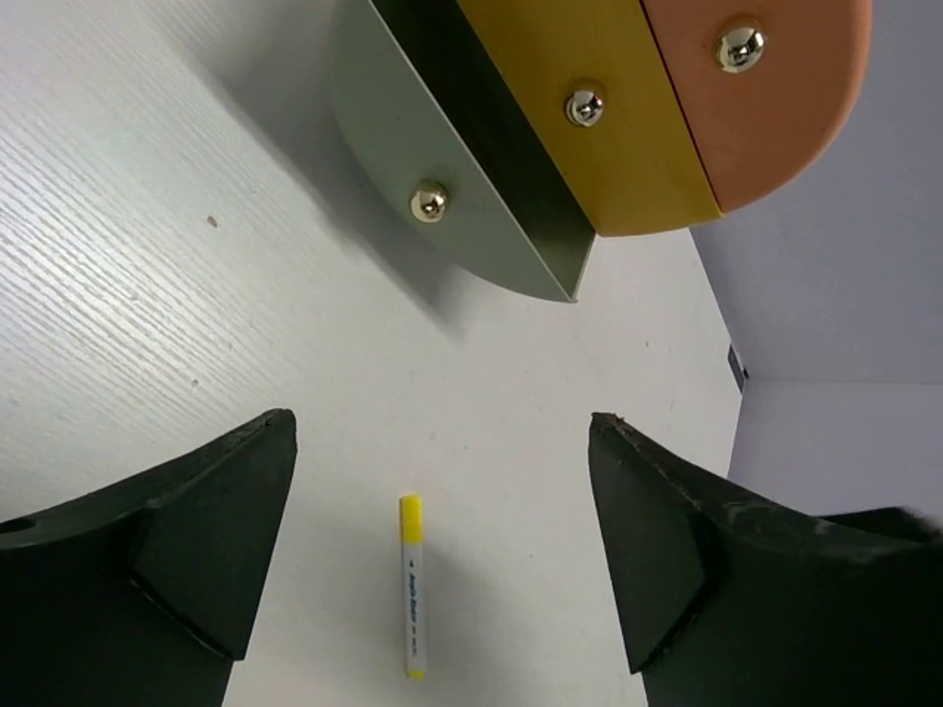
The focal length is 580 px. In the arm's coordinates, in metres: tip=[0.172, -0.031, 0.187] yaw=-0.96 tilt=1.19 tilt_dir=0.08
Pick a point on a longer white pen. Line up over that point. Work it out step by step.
Longer white pen: pixel (410, 504)
Where the gripper would land: (142, 405)
Error right in the image ≈ 0.168 m
Error up in the image ≈ -0.070 m
Image right, in the arm's axes = (cos(yaw), sin(yaw)) = (cos(-0.96), sin(-0.96)) = (0.574, -0.819)
Image up, in the arm's axes = (-sin(yaw), cos(yaw)) = (0.819, 0.574)
Move = error right · image right + error up · image up = 0.168 · (0.574, -0.819) + (-0.070) · (0.819, 0.574) = (0.039, -0.178) m
New position = tip + move = (0.172, -0.031) + (0.039, -0.178) = (0.211, -0.209) m
Distance to move = √(0.039² + (-0.178)²) = 0.182 m
Already lined up (within 0.02 m)? 0.182 ≥ 0.02, so no
